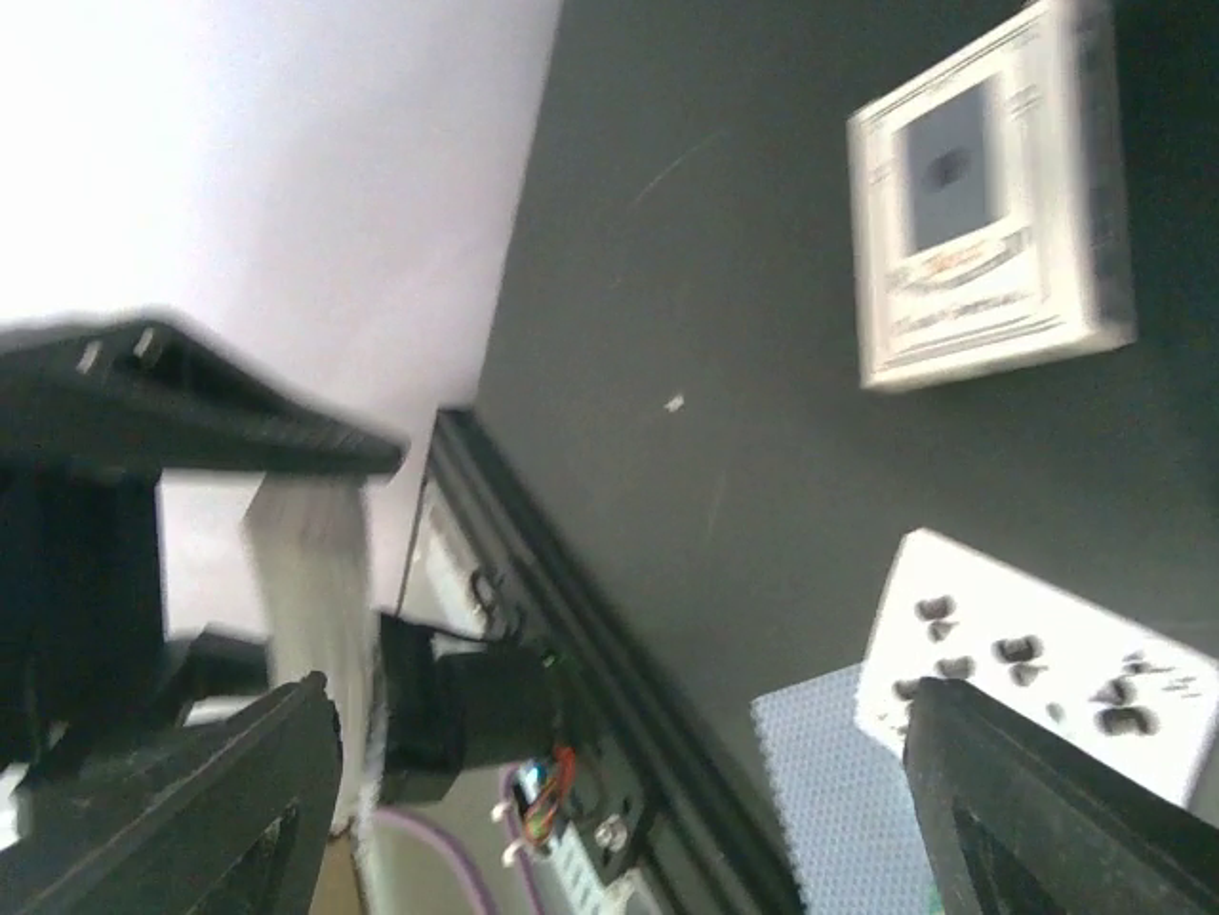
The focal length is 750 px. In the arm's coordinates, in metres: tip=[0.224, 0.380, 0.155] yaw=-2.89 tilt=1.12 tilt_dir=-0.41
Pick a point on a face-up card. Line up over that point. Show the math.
Face-up card: pixel (1039, 668)
Spot straight below the gripper: (1171, 645)
Offset right in the picture ≈ -0.031 m
Offset up in the picture ≈ -0.009 m
Picture right, in the arm's axes = (cos(yaw), sin(yaw)) = (cos(-2.89), sin(-2.89)) = (-0.969, -0.249)
Picture up, in the arm's axes = (-sin(yaw), cos(yaw)) = (0.249, -0.969)
Move = offset right × picture right + offset up × picture up = -0.031 × (-0.969, -0.249) + (-0.009) × (0.249, -0.969) = (0.028, 0.016) m
Target = tip + move = (0.224, 0.380) + (0.028, 0.016) = (0.252, 0.396) m
Length of the move = √(0.028² + 0.016²) = 0.032 m
Lined up before moving (within 0.02 m)? 0.032 ≥ 0.02, so no
